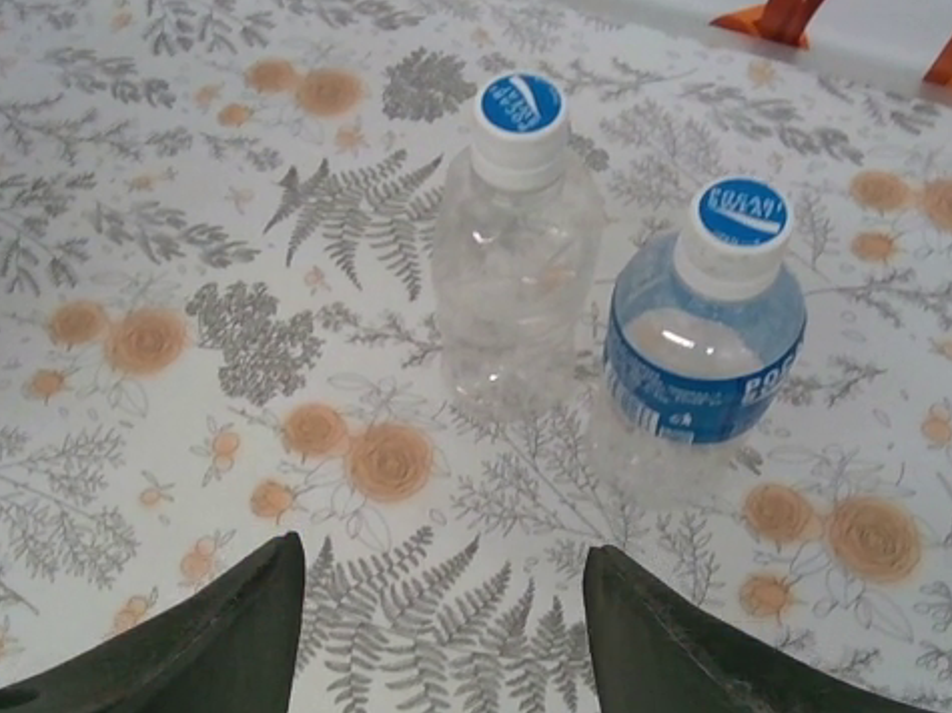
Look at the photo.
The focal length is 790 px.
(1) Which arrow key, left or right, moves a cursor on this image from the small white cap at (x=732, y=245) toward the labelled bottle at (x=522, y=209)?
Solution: left
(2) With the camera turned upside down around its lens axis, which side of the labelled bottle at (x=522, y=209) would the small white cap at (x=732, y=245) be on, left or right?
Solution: left
